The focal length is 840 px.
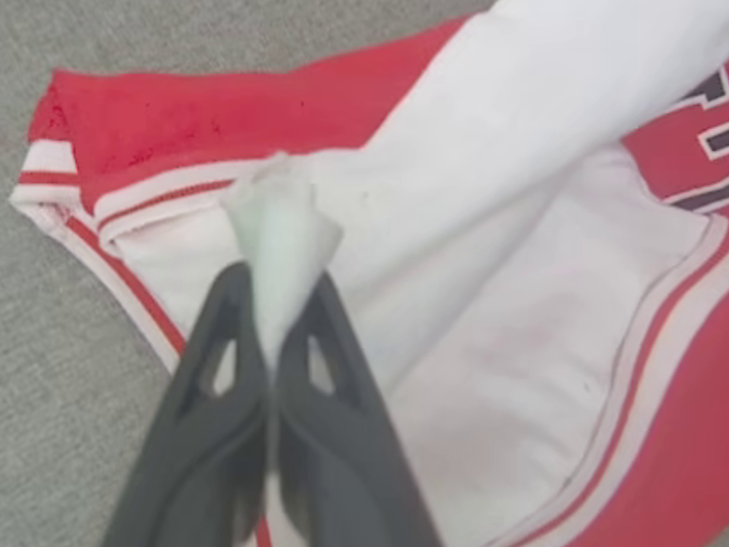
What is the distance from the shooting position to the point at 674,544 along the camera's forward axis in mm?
233

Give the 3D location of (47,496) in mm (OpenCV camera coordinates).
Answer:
(-79, 56, 209)

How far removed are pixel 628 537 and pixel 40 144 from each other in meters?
0.192

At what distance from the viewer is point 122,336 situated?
0.222 metres

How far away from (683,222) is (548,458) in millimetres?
78

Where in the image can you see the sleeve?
[582,48]

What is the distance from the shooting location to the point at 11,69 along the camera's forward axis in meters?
0.240

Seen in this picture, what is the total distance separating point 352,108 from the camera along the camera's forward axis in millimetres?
243

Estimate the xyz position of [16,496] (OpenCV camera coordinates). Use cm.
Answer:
(-8.7, 5.6, 20.8)

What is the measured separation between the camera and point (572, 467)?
0.221 meters

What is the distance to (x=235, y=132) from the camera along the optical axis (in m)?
0.237

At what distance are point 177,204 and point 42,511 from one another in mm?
86

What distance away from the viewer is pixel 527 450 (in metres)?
0.220

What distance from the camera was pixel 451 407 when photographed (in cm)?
22.2
